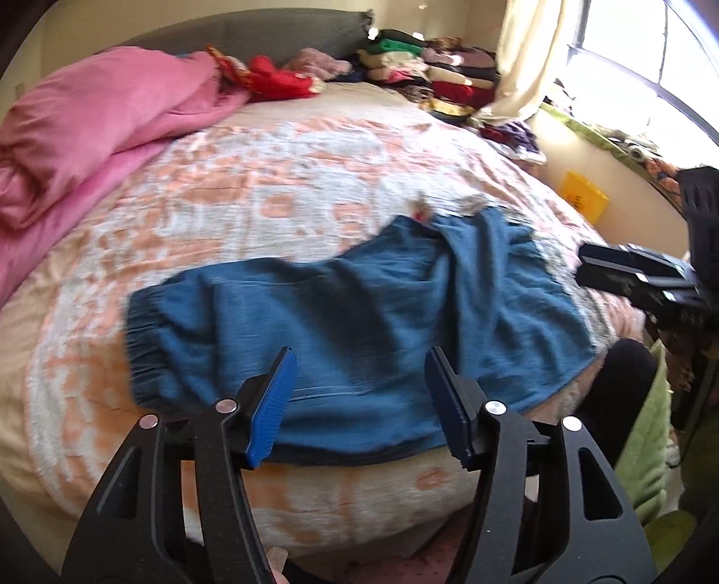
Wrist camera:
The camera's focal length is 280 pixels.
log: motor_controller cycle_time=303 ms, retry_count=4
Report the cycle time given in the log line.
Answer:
The cycle time is 303 ms.
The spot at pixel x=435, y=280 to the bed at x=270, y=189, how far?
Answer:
Measured in 3D, the distance from the spot at pixel x=435, y=280 to the bed at x=270, y=189 is 0.260 meters.
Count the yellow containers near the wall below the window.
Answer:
One
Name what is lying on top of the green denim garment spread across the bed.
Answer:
The denim garment is blue, not green.
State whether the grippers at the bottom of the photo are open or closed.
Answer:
Open
